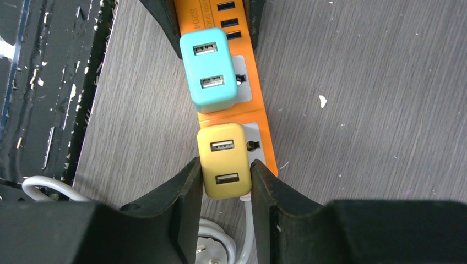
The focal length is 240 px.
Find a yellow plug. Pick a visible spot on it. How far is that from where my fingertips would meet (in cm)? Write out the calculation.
Where the fingertips would meet: at (225, 163), depth: about 14.9 cm
Yellow plug: at (221, 137), depth: about 12.9 cm
Ahead = object depth - fingertip depth = 12.9 - 14.9 = -2.0 cm
Right of the fingertips: about -0.2 cm
Down from the fingertips: about -1.7 cm
Distance = sqrt(ahead^2 + right^2 + down^2) = sqrt((-2.0)^2 + (-0.2)^2 + (-1.7)^2) = 2.6 cm
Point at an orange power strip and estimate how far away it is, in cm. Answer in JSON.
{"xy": [200, 16], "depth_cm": 16.9}
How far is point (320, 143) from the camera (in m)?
0.207
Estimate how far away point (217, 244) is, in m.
0.211
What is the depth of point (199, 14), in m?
0.169
